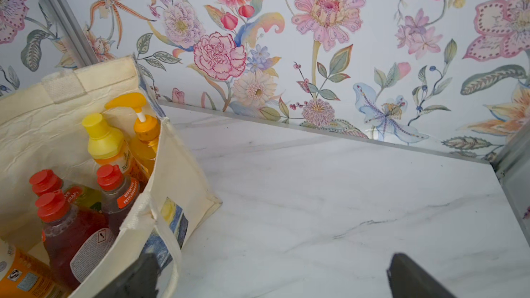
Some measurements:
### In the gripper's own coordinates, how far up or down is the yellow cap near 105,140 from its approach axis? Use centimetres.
Shift 8.4 cm down.

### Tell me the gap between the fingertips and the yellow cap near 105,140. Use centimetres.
36.9 cm away.

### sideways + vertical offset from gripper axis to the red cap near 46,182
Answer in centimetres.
It's 31.0 cm left and 11.4 cm down in the gripper's frame.

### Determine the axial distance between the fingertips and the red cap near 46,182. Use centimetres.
Estimated 19.8 cm.

